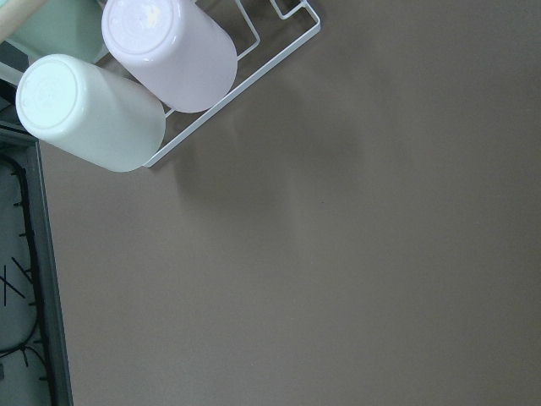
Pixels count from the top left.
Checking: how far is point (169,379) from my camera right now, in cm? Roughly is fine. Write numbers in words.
forty centimetres
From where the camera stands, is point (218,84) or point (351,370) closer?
point (218,84)
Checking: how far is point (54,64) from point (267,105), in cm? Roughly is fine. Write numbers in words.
nineteen centimetres
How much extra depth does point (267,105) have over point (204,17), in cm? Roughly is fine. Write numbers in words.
twelve centimetres
